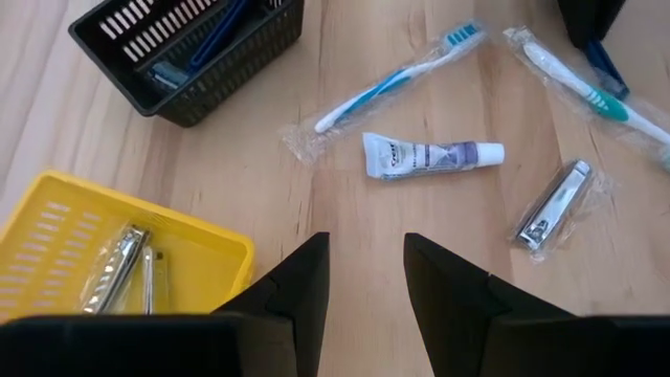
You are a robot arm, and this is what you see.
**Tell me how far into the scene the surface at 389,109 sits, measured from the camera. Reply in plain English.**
The distance between the camera and the surface at 389,109 comes out to 27.1 centimeters.

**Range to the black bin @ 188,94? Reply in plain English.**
The scene depth at the black bin @ 188,94 is 23.9 centimeters.

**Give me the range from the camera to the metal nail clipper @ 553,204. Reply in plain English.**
The distance from the camera to the metal nail clipper @ 553,204 is 23.2 centimeters.

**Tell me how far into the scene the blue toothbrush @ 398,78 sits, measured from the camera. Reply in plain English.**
The z-distance from the camera to the blue toothbrush @ 398,78 is 26.7 centimeters.

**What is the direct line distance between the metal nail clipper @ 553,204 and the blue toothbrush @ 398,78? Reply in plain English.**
The distance of the metal nail clipper @ 553,204 from the blue toothbrush @ 398,78 is about 14.5 centimeters.

